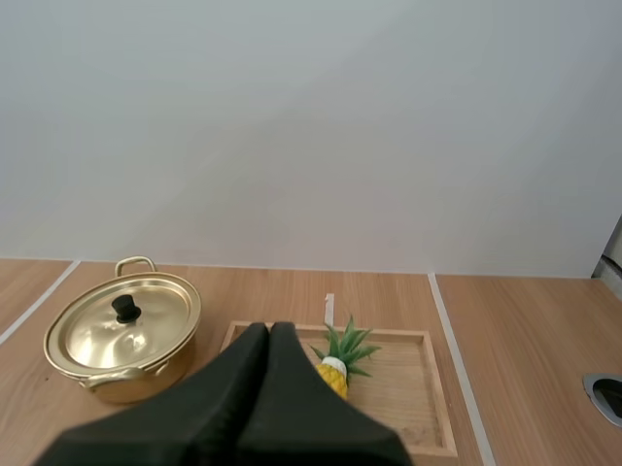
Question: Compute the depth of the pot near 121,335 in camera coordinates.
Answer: Approximately 0.416 m

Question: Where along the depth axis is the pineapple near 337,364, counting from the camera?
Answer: Approximately 0.399 m

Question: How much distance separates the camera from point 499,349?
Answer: Approximately 0.485 m

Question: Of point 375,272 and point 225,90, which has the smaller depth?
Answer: Point 225,90

